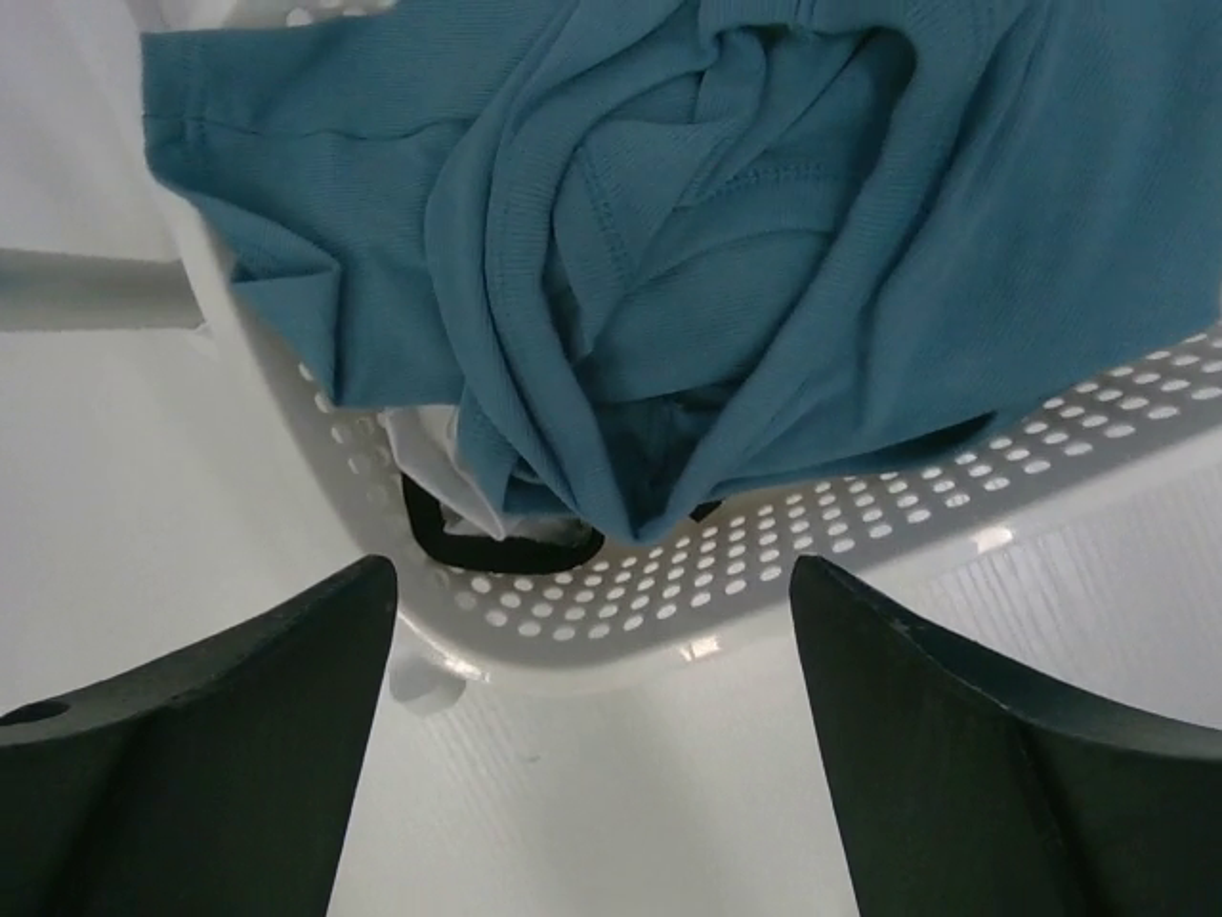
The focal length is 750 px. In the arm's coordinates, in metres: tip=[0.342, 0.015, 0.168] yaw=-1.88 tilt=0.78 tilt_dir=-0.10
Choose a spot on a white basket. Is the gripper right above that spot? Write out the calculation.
White basket: pixel (631, 616)
Going straight down, the gripper lands at: (651, 499)
Error right in the image: about -0.006 m
Error up in the image: about -0.038 m
Image right, in the arm's axes = (cos(yaw), sin(yaw)) = (cos(-1.88), sin(-1.88)) = (-0.304, -0.953)
Image up, in the arm's axes = (-sin(yaw), cos(yaw)) = (0.953, -0.304)
Move = error right * image right + error up * image up = -0.006 * (-0.304, -0.953) + (-0.038) * (0.953, -0.304) = (-0.034, 0.017) m
New position = tip + move = (0.342, 0.015) + (-0.034, 0.017) = (0.308, 0.032) m
Length of the move = sqrt((-0.034)^2 + 0.017^2) = 0.038 m
Lined up (within 0.02 m)? 0.038 >= 0.02, so no
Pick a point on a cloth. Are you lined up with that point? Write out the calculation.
Cloth: pixel (701, 249)
Going straight down, the gripper lands at: (651, 499)
Error right in the image: about 0.015 m
Error up in the image: about 0.072 m
Image right, in the arm's axes = (cos(yaw), sin(yaw)) = (cos(-1.88), sin(-1.88)) = (-0.304, -0.953)
Image up, in the arm's axes = (-sin(yaw), cos(yaw)) = (0.953, -0.304)
Move = error right * image right + error up * image up = 0.015 * (-0.304, -0.953) + 0.072 * (0.953, -0.304) = (0.064, -0.036) m
New position = tip + move = (0.342, 0.015) + (0.064, -0.036) = (0.406, -0.021) m
Length of the move = sqrt(0.064^2 + (-0.036)^2) = 0.073 m
Lined up (within 0.02 m)? 0.073 >= 0.02, so no
